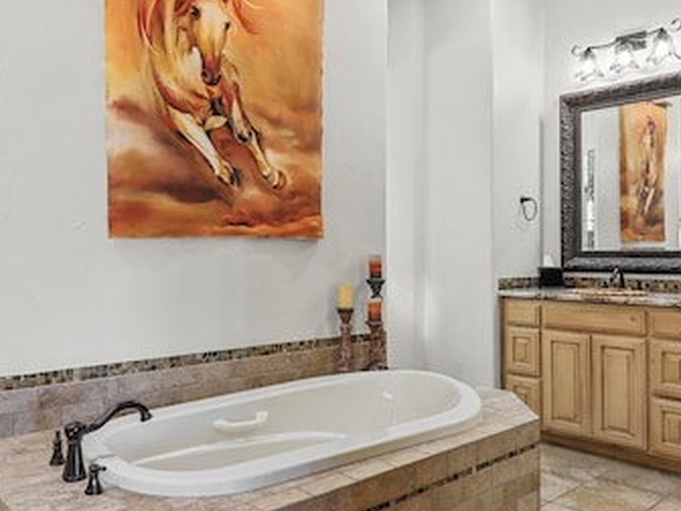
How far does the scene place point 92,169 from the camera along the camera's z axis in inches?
87.0

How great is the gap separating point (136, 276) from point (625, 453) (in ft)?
8.74

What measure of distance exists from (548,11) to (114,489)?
3844mm

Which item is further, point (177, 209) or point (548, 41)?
point (548, 41)

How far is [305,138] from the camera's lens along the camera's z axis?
283 cm

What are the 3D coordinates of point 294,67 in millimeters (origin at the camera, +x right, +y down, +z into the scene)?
(-214, -865, 2777)

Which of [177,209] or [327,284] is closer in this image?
[177,209]

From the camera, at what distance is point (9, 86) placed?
202 cm

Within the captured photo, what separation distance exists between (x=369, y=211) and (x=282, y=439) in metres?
1.23

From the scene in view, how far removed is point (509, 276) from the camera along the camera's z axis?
379cm

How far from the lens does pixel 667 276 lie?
3.49 m

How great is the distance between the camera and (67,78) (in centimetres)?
214

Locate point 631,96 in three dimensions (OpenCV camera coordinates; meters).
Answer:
(1.69, -0.93, 3.60)

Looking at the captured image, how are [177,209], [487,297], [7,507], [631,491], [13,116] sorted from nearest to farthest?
[7,507]
[13,116]
[177,209]
[631,491]
[487,297]

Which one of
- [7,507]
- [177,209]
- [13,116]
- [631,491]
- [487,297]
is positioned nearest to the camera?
[7,507]

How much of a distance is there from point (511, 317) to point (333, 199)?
1.41 metres

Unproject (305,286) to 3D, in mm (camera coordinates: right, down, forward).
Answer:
(-172, 145, 2865)

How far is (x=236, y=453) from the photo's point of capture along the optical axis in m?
2.33

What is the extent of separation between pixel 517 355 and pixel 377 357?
1085mm

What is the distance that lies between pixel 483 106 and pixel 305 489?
275 cm

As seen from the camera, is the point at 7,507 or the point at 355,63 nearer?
the point at 7,507

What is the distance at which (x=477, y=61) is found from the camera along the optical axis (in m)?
3.75

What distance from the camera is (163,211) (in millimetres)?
2366
